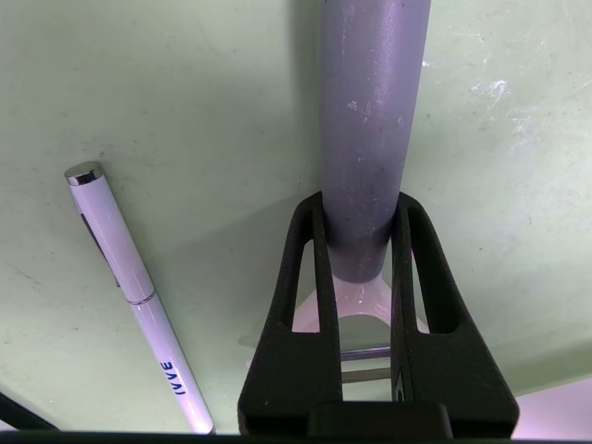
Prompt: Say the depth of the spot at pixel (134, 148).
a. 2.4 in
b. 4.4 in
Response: b.

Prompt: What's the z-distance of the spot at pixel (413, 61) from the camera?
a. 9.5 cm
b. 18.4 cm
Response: a.

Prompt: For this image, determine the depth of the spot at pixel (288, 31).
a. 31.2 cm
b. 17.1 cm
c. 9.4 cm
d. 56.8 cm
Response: c.

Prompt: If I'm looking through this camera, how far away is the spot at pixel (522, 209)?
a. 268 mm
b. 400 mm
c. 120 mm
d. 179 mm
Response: c.

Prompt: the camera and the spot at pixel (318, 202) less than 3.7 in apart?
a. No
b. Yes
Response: a.

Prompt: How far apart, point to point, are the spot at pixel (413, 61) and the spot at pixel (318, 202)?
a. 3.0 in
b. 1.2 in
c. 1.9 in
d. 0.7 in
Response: c.

